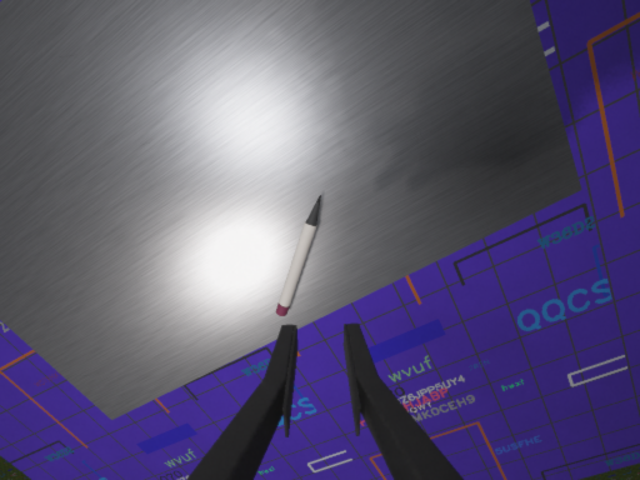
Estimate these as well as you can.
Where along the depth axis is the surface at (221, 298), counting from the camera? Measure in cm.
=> 23.5 cm.
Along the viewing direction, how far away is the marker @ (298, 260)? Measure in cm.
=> 20.8 cm.
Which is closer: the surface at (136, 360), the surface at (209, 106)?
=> The surface at (209, 106).
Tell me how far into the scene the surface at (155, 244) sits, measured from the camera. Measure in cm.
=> 22.0 cm.
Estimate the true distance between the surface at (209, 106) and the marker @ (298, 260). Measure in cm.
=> 14.2 cm.
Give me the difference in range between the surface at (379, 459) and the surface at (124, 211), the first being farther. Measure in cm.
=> 8.8 cm.
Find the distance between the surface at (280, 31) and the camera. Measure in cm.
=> 16.9 cm.
